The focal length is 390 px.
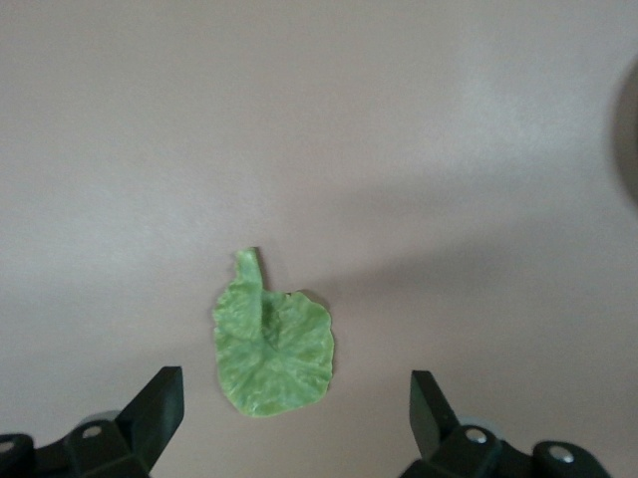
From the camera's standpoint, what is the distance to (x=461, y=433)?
0.351 ft

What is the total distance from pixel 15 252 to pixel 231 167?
0.618 ft

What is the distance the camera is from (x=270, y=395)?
13.06 inches

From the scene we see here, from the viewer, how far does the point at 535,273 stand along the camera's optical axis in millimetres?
342

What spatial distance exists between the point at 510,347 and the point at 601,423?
11.6 cm

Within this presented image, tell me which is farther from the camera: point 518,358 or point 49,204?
point 518,358

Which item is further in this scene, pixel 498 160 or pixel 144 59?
pixel 498 160

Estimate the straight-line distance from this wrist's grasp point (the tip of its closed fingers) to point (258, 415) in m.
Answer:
0.19

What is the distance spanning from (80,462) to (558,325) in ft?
1.23

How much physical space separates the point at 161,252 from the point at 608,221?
39.2 centimetres

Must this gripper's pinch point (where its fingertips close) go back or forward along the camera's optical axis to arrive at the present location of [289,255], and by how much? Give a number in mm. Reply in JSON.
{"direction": "forward", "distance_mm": 163}

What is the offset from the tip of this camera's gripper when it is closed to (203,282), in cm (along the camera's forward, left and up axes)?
(15.9, 8.9, 3.0)

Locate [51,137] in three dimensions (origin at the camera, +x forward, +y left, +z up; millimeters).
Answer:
(308, 218, 85)

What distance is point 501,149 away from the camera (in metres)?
0.33

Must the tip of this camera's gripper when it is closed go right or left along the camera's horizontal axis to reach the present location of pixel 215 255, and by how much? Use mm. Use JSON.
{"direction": "left", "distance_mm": 78}

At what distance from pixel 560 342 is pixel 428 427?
0.29 meters

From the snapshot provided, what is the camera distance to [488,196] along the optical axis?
0.34 meters

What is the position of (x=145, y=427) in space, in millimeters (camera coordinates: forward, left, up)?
(119, 55, -57)

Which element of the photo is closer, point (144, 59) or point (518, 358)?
point (144, 59)

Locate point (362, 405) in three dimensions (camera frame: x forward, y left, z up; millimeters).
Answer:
(339, -35, -143)

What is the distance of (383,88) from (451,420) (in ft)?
0.91

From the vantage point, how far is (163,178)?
0.32 meters

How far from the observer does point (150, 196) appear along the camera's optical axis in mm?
316

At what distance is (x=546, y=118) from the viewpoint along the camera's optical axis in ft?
1.09

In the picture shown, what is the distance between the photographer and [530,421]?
351 millimetres
